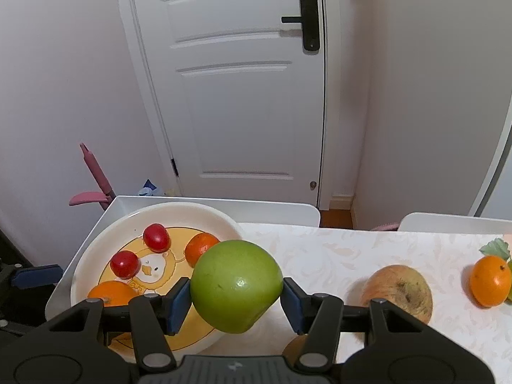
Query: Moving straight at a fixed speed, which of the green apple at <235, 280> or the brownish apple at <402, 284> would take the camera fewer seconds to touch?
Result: The green apple
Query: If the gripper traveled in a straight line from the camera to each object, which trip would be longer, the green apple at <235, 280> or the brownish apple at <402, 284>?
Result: The brownish apple
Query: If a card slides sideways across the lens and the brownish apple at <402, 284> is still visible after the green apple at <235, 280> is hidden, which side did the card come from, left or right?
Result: Left
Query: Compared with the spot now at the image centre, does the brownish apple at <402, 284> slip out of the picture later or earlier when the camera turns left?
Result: Earlier
